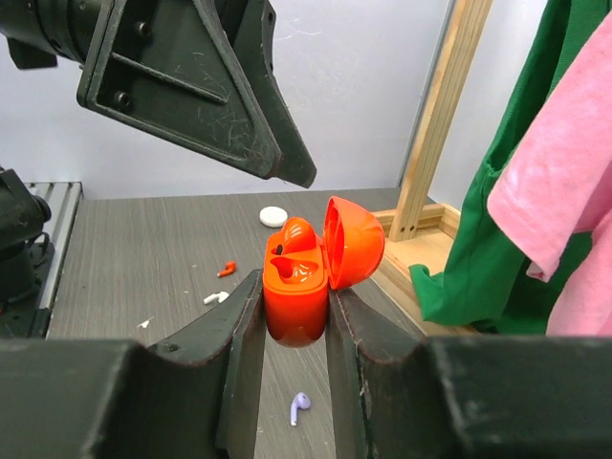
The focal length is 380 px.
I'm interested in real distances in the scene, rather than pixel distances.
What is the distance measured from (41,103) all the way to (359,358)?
0.738 metres

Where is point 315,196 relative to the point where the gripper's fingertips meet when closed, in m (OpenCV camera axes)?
(0.032, -0.095, 0.633)

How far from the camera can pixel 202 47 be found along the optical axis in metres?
0.152

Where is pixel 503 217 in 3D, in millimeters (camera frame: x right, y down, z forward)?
(141, -11, 259)

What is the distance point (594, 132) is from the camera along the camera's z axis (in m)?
0.222

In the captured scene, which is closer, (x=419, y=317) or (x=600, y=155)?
(x=600, y=155)

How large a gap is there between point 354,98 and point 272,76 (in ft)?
2.029

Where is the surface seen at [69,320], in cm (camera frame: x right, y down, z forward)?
(-26.4, 9.9, 42.3)

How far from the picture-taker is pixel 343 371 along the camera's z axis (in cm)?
7.4

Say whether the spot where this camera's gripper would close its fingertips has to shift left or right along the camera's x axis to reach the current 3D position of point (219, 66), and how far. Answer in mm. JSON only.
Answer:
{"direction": "left", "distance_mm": 31}

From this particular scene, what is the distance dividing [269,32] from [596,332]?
30.2cm

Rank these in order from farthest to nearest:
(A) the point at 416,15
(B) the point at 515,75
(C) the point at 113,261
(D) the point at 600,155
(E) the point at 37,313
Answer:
(A) the point at 416,15, (B) the point at 515,75, (C) the point at 113,261, (E) the point at 37,313, (D) the point at 600,155

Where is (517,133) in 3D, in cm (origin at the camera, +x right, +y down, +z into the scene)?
(18.8, -8.7, 32.3)

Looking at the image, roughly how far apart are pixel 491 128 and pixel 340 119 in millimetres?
300

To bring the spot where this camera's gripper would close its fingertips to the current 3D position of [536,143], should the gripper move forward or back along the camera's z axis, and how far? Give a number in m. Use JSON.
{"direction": "forward", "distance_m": 0.096}

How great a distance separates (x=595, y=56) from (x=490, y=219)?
0.163 m

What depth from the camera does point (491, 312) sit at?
1.303 feet

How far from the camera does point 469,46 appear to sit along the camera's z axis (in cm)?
50.4

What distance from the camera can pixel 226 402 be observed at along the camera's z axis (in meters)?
0.071

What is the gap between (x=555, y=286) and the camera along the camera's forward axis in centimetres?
42.7

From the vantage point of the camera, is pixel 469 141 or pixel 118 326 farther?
pixel 469 141

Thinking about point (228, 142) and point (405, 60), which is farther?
point (405, 60)

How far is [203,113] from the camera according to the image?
155mm

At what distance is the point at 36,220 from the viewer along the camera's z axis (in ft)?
1.291

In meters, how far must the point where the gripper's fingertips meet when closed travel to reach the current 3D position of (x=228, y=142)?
0.062

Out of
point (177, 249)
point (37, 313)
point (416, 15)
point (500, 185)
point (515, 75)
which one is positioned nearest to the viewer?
point (500, 185)

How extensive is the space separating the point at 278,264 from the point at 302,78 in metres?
0.683
